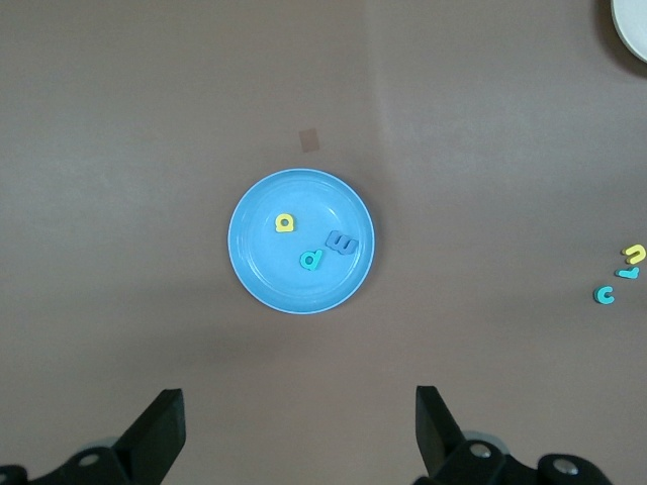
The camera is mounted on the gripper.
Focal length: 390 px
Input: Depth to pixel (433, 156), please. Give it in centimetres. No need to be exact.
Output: 53
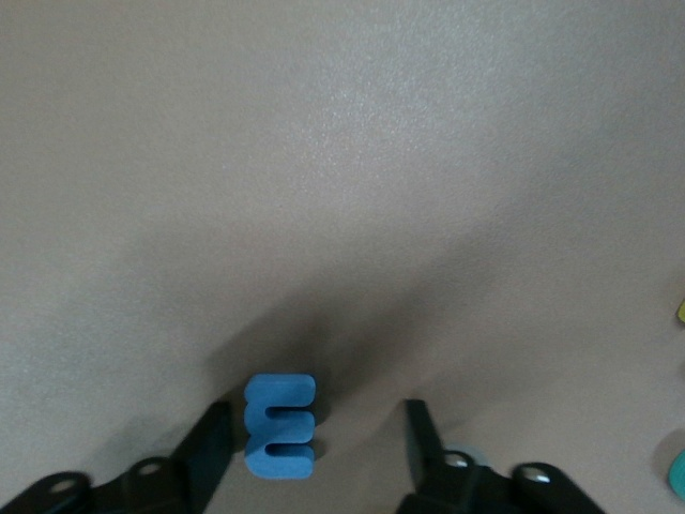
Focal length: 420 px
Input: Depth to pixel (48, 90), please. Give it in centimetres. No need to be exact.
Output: 13
